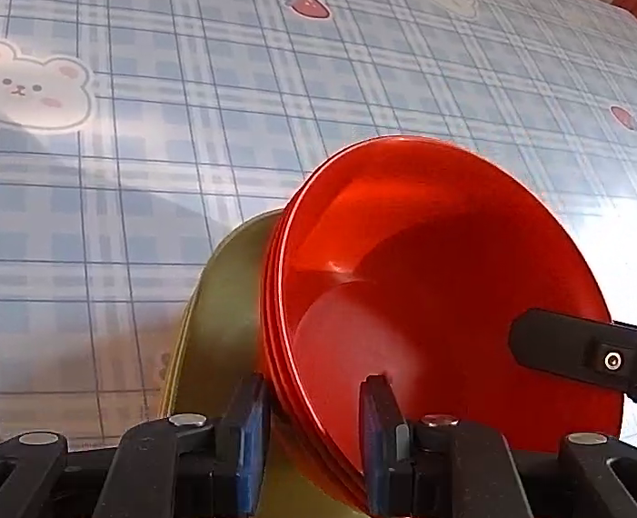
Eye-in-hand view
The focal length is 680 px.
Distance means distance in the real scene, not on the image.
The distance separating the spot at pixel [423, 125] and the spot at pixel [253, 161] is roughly 11 cm.
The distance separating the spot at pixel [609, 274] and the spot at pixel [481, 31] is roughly 20 cm.
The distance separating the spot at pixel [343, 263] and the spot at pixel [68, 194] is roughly 12 cm.
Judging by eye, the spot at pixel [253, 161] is 30 cm from the camera.
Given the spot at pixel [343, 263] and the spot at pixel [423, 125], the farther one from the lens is the spot at pixel [423, 125].
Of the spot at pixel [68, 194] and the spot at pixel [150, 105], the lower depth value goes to the spot at pixel [68, 194].
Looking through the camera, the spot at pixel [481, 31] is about 46 cm away.
